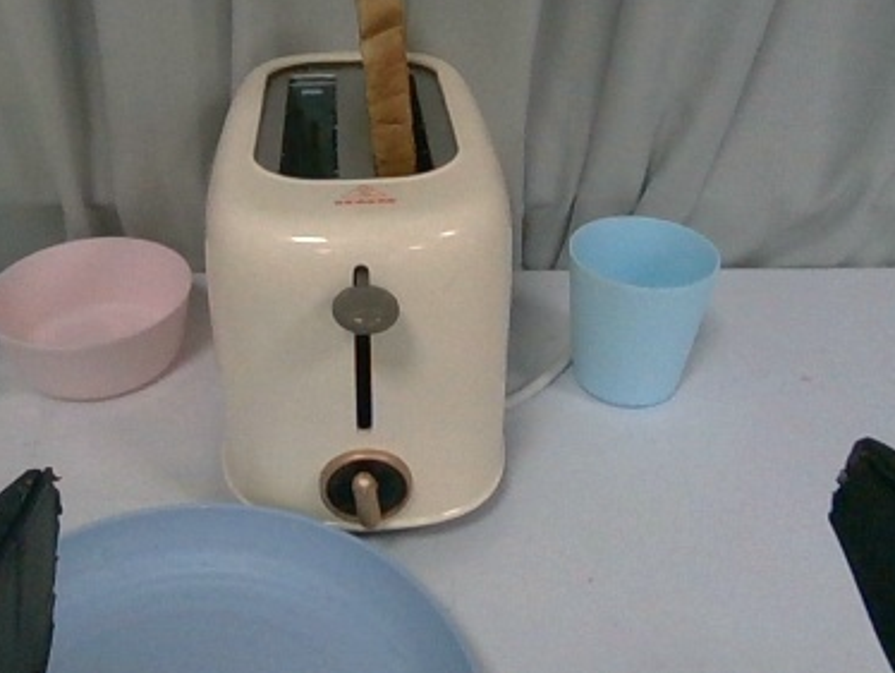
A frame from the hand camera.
To get the toaster onto the light blue plate at pixel (252,667), is the required image direction down or up?
Down.
To line up with the light blue plate at pixel (252,667), should the gripper head left or head right?
Left.
Would going 50 cm forward leave the gripper's fingertips short of the toaster?
No.
Would the gripper's fingertips pass the light blue plate at pixel (252,667) on a forward move of 40 cm?
Yes.
